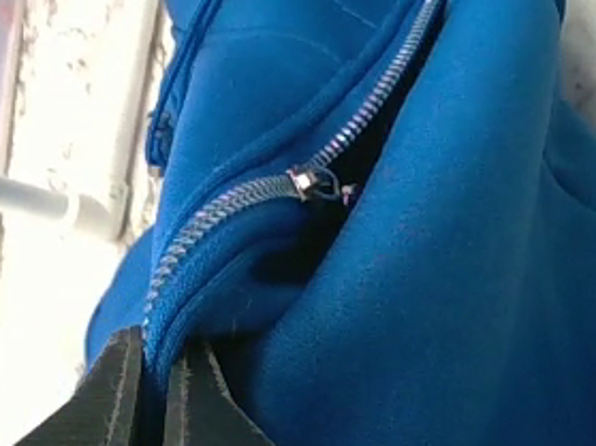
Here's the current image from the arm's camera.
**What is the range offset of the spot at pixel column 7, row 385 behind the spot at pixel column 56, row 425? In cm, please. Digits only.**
58.3

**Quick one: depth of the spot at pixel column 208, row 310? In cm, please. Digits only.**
13.8

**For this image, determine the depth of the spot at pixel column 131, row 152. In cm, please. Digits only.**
62.8

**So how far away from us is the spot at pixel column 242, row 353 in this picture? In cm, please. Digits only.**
14.8

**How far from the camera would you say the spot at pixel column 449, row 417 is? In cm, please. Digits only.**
17.0

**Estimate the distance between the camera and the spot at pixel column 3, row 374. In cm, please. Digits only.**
69.0

